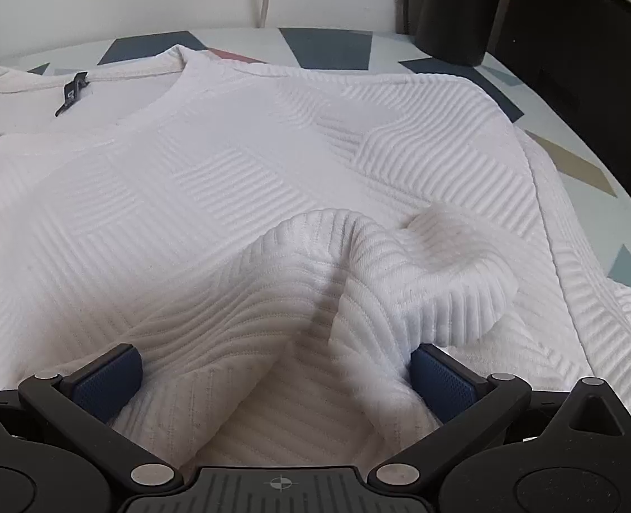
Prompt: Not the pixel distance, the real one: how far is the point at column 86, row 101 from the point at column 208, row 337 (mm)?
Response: Somewhere around 255 millimeters.

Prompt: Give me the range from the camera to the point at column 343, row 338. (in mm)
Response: That's 122 millimeters.

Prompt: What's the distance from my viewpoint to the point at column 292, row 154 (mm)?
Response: Maybe 256 millimeters.

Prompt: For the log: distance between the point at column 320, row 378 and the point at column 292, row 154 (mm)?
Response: Roughly 164 millimeters in a straight line.

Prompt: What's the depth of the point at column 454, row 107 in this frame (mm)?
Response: Somewhere near 254 millimeters.

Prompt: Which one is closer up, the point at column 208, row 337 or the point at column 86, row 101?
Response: Closer: the point at column 208, row 337

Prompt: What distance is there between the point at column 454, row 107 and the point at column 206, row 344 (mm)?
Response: Around 217 millimeters, point to point.

